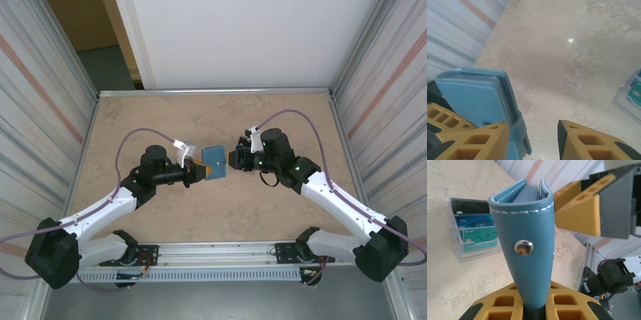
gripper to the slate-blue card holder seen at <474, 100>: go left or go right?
left
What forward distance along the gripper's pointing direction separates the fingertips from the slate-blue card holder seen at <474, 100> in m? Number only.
0.018
